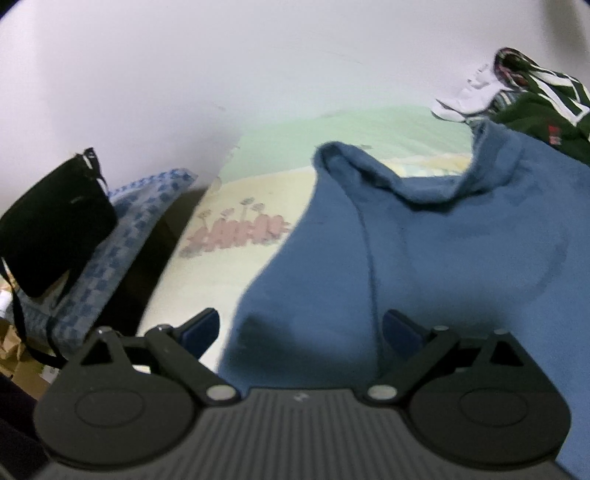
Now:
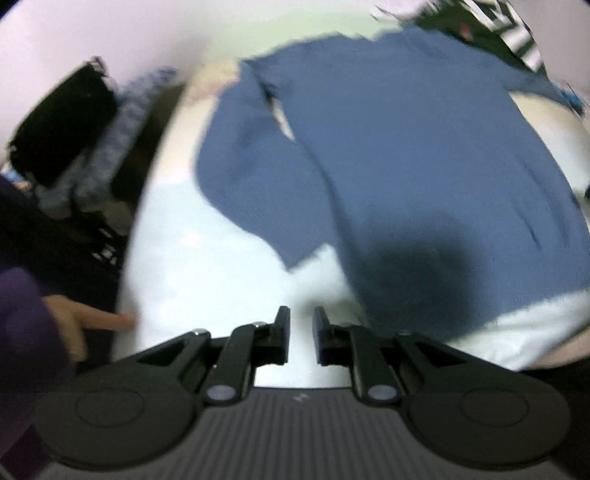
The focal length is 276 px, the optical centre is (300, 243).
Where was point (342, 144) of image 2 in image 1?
hidden
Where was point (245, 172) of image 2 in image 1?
hidden
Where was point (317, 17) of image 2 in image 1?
[366, 114]
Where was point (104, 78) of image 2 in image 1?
[97, 179]
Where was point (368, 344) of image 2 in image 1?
on the gripper
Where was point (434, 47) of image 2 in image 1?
[530, 166]
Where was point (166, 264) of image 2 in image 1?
out of view
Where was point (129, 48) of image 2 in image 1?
[141, 136]
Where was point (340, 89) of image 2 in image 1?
[428, 267]
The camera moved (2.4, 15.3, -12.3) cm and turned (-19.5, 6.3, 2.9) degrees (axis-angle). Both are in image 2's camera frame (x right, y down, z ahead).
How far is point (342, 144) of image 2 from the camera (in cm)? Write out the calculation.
In image 1: hidden, so can't triangulate
Depth ~ 27.3 cm
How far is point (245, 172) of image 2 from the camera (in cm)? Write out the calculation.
In image 1: hidden, so can't triangulate
Depth ~ 26.8 cm
